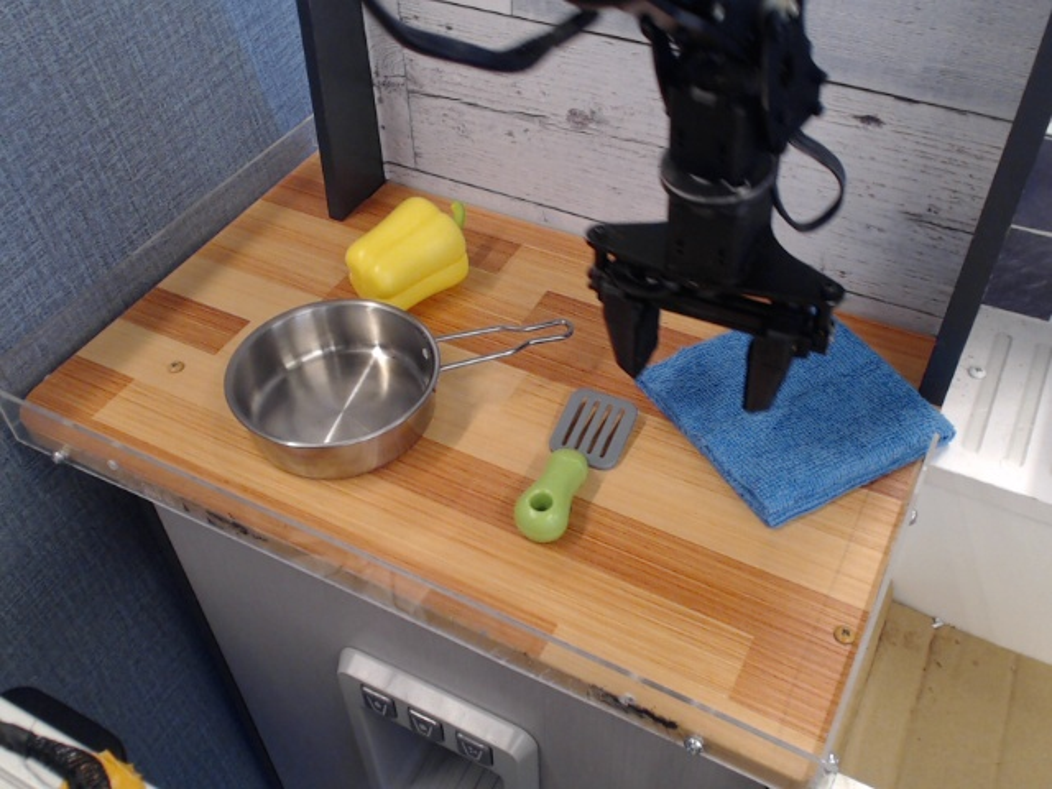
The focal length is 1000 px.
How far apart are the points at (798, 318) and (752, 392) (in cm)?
4.2
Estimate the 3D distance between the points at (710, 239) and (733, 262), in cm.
1.3
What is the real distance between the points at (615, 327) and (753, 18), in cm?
15.6
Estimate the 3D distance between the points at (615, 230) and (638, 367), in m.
0.066
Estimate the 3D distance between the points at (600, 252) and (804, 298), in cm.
8.5
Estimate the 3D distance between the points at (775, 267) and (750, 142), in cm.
6.2
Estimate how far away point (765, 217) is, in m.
0.387
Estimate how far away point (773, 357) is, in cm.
38.6
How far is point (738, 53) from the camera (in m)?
0.293
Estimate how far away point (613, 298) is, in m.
0.406
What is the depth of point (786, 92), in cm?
32.1
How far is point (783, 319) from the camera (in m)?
0.381
